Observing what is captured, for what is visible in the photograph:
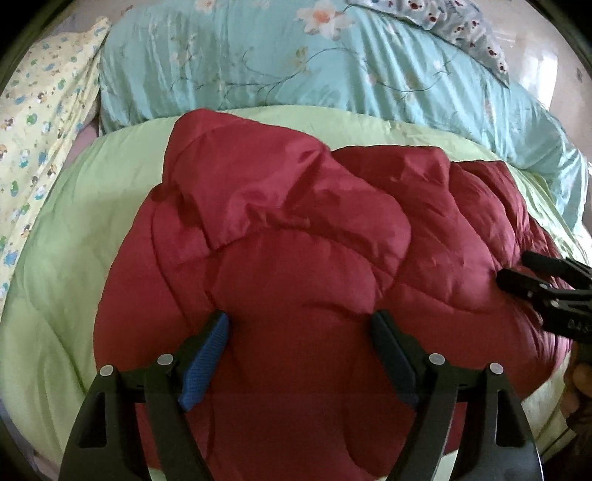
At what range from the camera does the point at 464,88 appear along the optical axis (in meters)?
0.388

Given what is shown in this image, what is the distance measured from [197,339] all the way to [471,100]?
0.738 m

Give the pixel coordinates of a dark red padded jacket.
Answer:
[296, 241]

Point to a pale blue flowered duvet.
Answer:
(259, 67)

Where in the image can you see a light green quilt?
(56, 259)

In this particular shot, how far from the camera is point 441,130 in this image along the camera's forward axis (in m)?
0.474

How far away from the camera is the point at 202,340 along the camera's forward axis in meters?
0.080

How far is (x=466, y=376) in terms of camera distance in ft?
0.195

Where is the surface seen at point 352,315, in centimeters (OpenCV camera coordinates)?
(2.6, 3.1, 10.4)

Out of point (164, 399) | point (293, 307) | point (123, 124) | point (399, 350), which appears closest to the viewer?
point (164, 399)

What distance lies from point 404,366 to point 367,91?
1.899 feet

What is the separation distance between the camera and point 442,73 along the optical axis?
0.381 meters

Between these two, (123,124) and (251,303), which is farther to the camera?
(123,124)

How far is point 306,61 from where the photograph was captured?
0.416 meters

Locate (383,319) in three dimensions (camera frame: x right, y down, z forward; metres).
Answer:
(0.037, 0.030, 0.093)

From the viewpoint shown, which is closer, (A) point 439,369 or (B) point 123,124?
(A) point 439,369

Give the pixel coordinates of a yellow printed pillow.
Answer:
(37,130)

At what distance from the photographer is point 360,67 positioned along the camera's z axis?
0.412 metres

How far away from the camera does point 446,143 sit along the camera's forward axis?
48.3 cm

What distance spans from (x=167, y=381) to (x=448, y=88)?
0.707m

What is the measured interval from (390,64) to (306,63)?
0.649 feet
